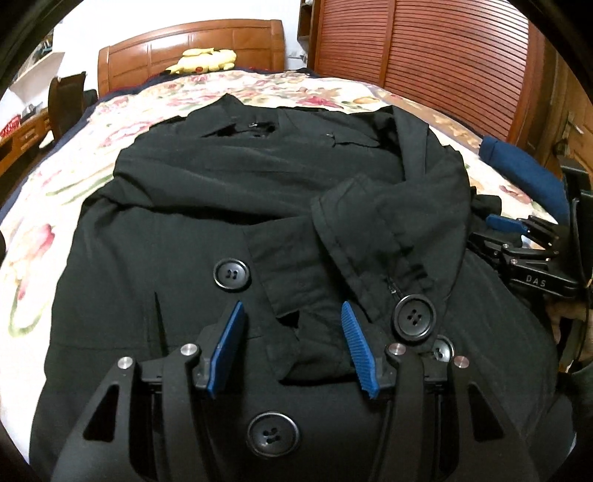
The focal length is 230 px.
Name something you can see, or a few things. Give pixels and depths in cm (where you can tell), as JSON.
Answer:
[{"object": "large black coat", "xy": [230, 208], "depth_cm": 16.6}, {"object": "floral blanket", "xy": [48, 193]}, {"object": "big black buttons", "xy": [232, 273], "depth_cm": 13.3}]

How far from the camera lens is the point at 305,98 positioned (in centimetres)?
58.7

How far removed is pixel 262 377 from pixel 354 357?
45mm

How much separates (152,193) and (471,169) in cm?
52.2

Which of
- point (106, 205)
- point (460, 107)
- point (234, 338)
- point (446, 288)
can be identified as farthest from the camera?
point (460, 107)

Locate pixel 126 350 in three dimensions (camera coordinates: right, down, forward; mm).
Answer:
(-94, 58, 91)

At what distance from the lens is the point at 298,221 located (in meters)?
0.13

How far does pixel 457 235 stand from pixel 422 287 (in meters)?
0.06

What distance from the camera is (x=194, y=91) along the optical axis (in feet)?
2.65

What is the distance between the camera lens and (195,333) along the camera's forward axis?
107 mm

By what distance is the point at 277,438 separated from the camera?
7.1 centimetres

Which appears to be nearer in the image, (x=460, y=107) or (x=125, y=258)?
(x=125, y=258)

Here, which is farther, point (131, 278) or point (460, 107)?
point (460, 107)

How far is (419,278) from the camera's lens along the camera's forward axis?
115mm

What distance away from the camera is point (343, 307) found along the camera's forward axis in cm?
11.1

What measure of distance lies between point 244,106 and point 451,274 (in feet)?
1.46

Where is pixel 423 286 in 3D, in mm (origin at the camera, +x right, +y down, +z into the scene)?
(73, 23, 114)

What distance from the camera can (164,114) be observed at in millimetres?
490
